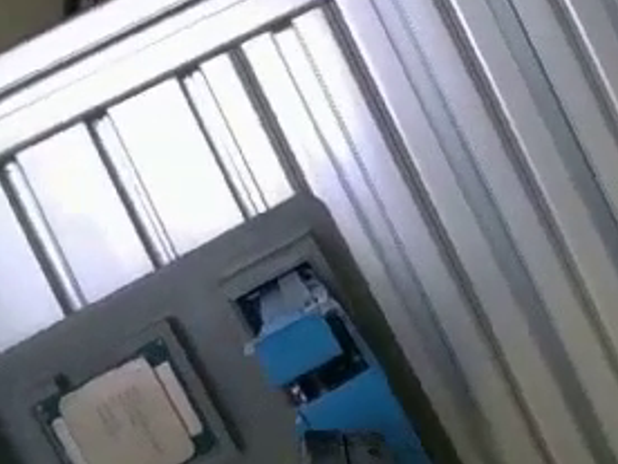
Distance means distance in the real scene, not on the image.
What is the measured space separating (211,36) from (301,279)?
0.107 metres

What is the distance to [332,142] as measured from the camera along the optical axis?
1.112ft

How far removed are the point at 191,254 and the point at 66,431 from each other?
0.079 m

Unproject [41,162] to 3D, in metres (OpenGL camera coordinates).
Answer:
(-0.103, 0.027, -0.335)

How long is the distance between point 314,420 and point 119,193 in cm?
18.1

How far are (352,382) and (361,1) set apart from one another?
0.640ft

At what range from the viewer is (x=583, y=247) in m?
0.343

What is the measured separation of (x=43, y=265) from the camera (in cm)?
33.7

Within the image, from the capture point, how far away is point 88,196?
336 mm

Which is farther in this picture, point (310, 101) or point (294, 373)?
point (310, 101)

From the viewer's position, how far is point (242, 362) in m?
0.334

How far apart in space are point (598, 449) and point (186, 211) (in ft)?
0.602

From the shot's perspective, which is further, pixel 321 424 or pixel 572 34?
pixel 572 34

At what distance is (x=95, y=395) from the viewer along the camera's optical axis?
1.046 ft

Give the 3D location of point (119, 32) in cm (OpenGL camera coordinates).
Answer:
(-7.3, 7.7, -33.2)

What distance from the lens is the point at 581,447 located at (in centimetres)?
34.7

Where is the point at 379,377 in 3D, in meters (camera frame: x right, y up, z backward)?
(0.014, -0.029, -0.182)

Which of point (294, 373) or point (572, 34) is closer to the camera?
point (294, 373)

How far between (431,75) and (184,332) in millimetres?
136

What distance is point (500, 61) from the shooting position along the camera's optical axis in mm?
339

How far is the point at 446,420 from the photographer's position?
13.54 inches
